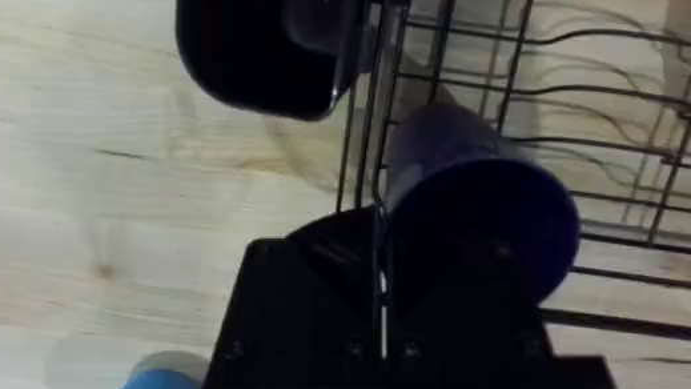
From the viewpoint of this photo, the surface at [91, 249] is 13.2in away.
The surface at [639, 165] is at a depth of 11.6in.
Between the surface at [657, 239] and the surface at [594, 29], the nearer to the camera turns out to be the surface at [594, 29].
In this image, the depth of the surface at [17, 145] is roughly 12.3in.
